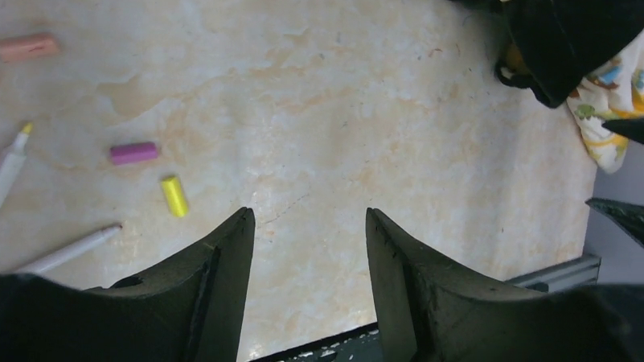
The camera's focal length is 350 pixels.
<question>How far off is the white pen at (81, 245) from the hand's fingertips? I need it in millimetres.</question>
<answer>191</answer>
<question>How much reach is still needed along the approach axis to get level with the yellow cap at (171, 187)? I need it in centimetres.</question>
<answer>7.8</answer>
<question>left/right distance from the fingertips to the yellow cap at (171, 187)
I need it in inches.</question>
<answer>4.1 left</answer>
